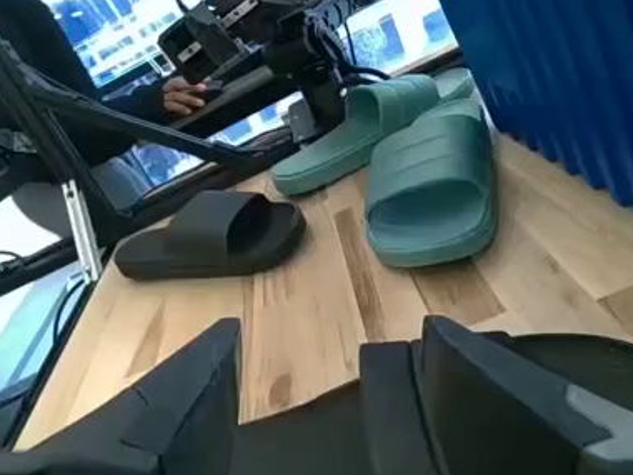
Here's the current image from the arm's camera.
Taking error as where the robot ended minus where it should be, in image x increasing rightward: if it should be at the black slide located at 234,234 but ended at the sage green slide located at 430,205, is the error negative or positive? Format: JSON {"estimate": "positive"}
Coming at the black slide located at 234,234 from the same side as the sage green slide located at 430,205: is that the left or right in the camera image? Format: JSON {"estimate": "right"}
